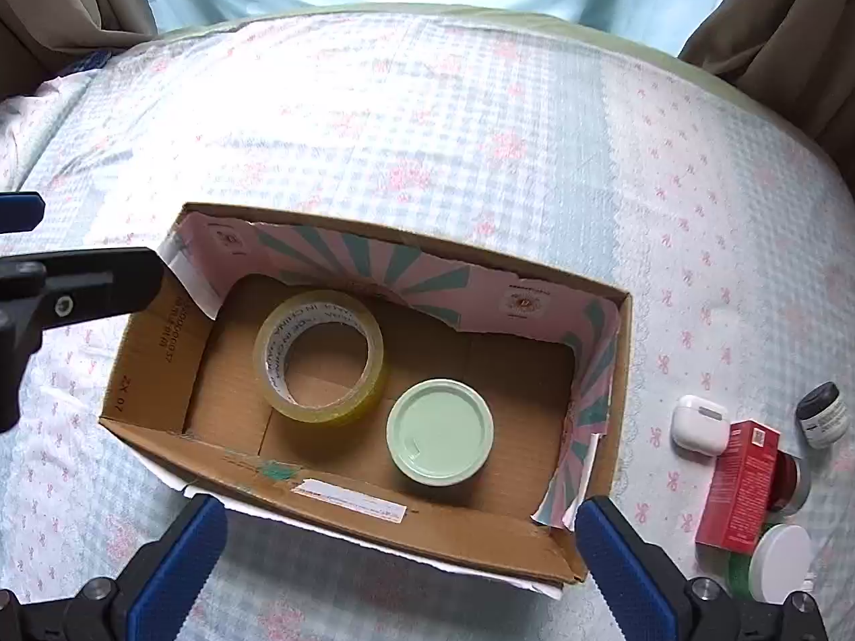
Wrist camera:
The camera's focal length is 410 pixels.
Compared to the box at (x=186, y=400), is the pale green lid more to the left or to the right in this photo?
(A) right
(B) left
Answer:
A
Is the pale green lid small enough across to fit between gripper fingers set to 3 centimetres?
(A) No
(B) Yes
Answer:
A
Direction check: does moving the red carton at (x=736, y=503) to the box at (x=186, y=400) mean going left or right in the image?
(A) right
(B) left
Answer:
B
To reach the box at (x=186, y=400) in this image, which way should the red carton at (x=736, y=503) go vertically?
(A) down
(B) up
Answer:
B
